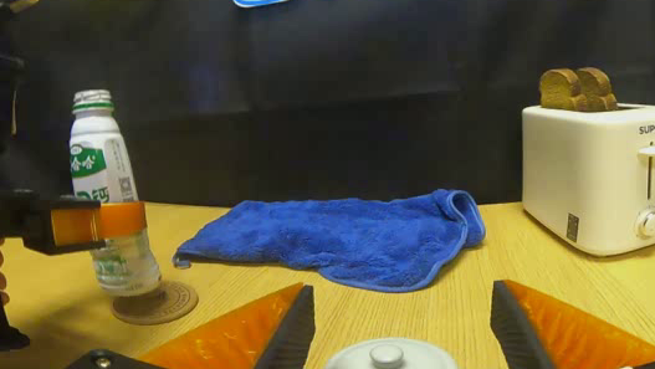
Query: how much behind the surface at 359,305 is the surface at 590,46
Result: ~13.8cm
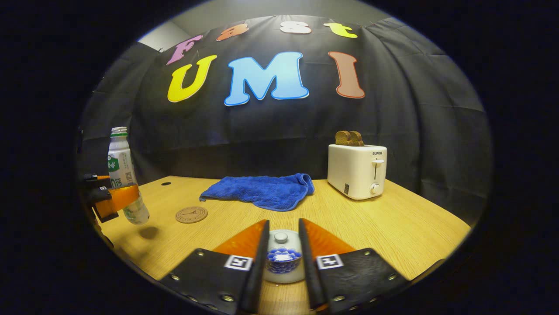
Query: how much behind the surface at 354,175 is the surface at 205,75
Result: ~16.4cm
